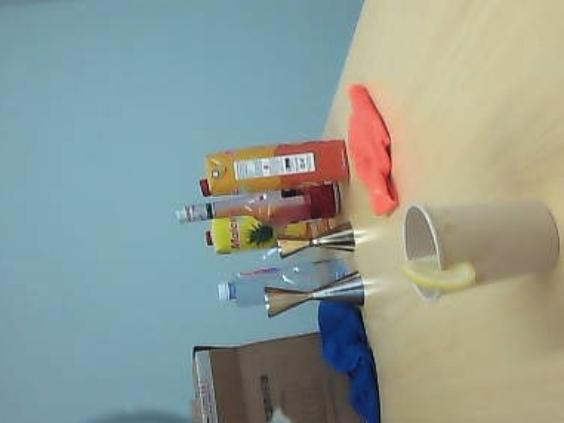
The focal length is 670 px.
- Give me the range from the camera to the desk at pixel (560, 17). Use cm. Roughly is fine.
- 44 centimeters
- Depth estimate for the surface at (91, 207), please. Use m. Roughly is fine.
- 2.42 meters
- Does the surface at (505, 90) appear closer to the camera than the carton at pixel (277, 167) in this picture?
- yes
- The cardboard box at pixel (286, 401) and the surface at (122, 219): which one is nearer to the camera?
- the cardboard box at pixel (286, 401)
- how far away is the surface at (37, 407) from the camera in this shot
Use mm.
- 2248 millimeters
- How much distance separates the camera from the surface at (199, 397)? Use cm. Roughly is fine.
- 124 centimeters
